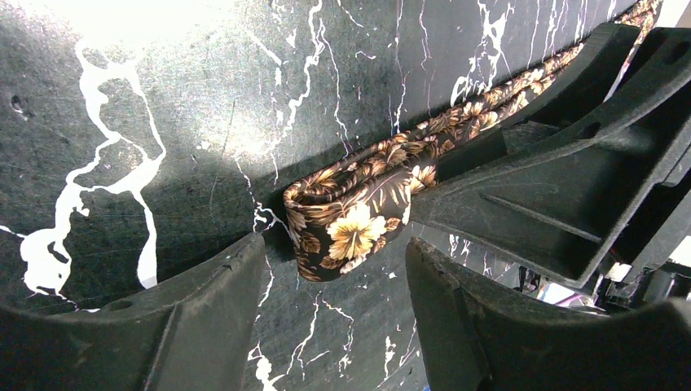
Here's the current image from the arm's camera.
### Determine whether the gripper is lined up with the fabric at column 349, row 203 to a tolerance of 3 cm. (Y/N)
Y

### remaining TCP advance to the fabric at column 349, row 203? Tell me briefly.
0.7 cm from the fingertips.

